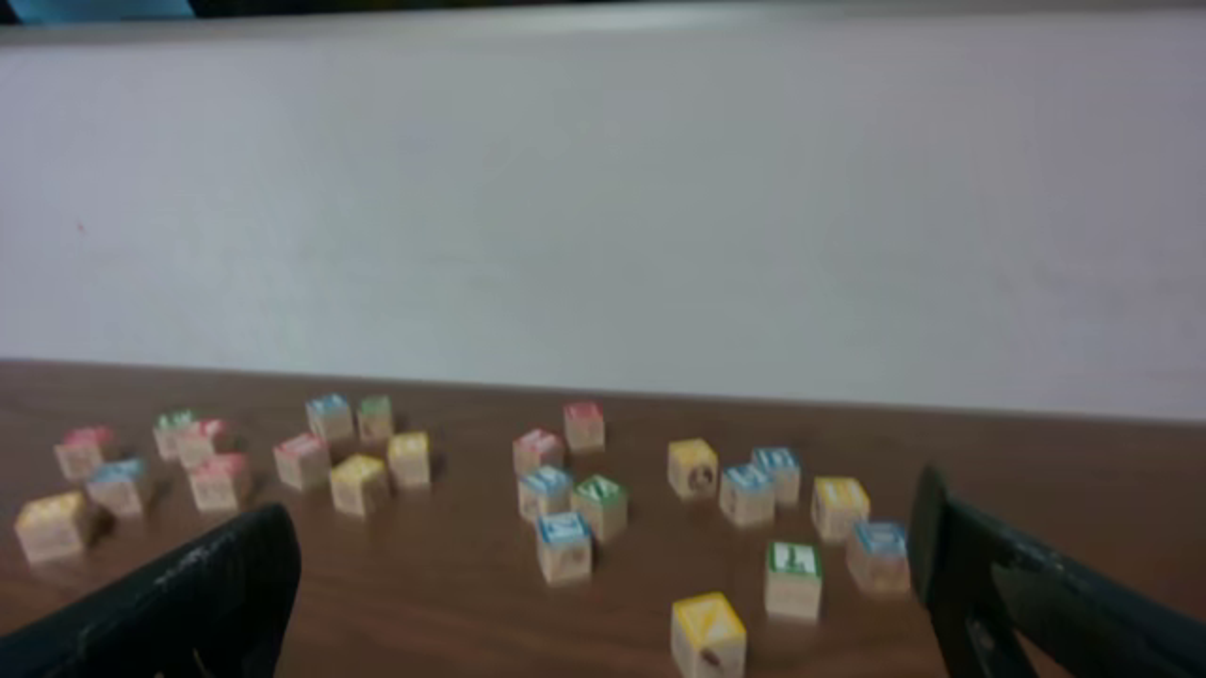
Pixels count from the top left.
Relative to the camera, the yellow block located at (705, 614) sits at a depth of 13 in.
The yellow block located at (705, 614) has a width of 1 in.
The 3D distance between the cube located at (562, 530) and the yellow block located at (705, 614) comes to 4 in.
